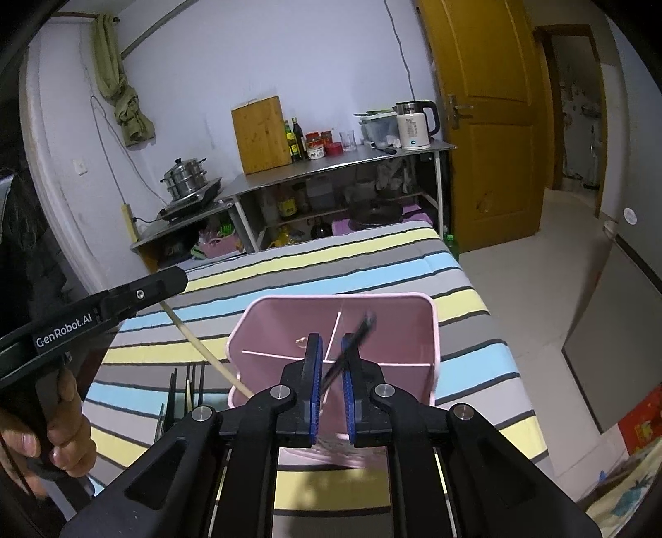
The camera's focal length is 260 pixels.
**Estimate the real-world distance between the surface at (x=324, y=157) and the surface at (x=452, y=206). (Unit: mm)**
780 millimeters

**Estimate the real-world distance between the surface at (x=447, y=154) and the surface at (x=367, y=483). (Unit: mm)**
1453 millimeters

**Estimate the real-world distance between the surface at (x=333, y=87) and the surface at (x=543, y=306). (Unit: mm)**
1709 millimeters

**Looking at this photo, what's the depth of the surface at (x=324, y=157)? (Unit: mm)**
1300 millimeters

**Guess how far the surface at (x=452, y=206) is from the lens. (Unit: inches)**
51.3 inches

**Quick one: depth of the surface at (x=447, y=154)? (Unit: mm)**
1170 millimeters

